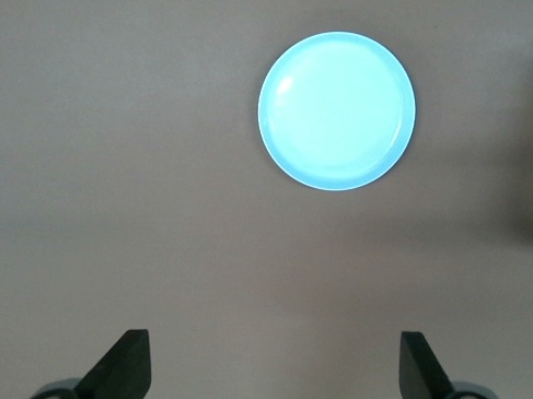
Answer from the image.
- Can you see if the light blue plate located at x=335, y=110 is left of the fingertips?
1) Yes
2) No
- 2
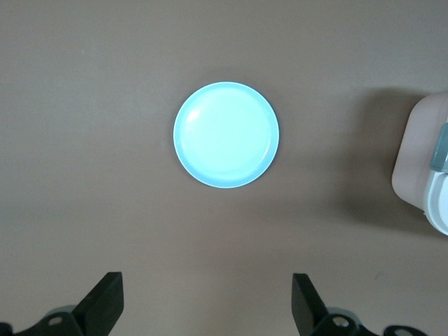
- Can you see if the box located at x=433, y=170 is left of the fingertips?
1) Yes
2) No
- 2
